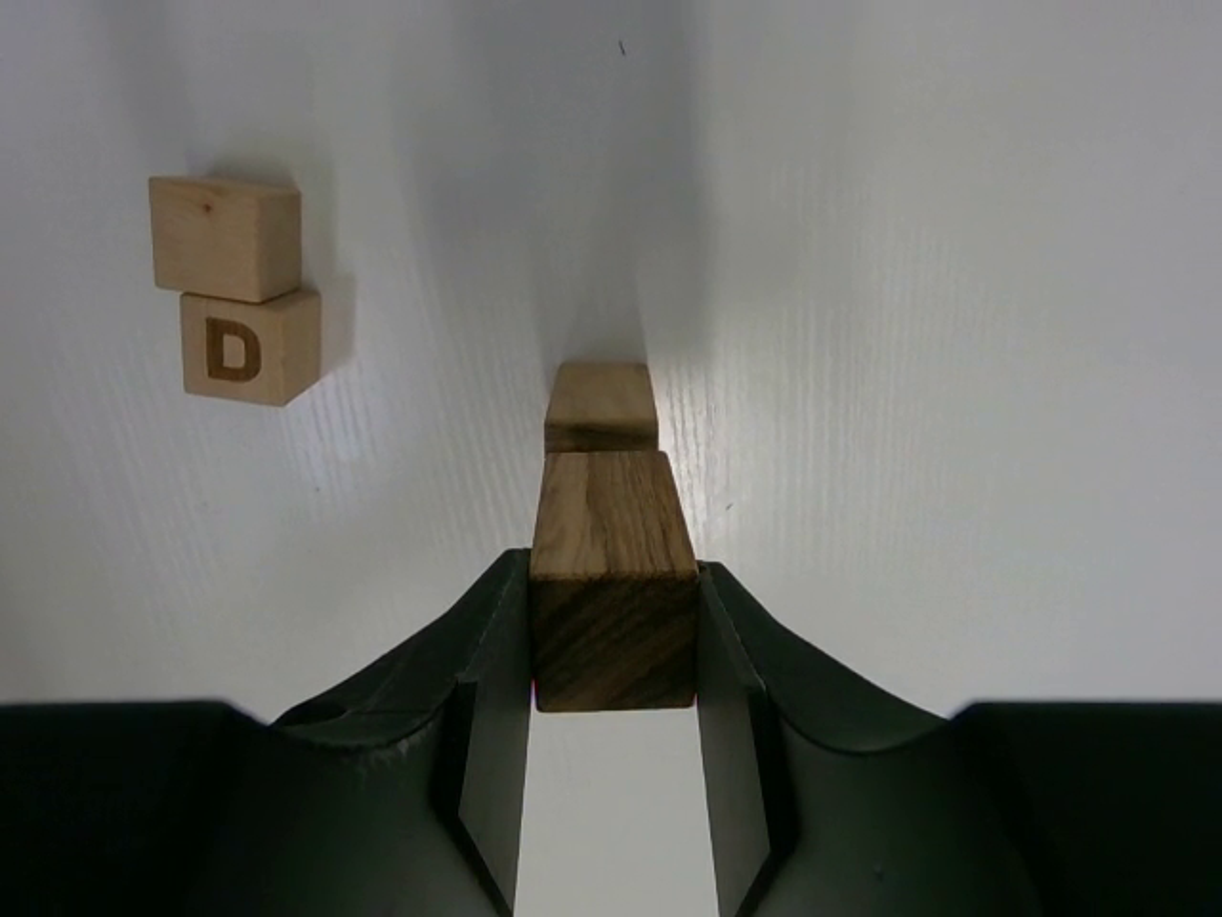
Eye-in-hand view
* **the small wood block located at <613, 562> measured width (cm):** 2.8
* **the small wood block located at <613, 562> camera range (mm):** 131
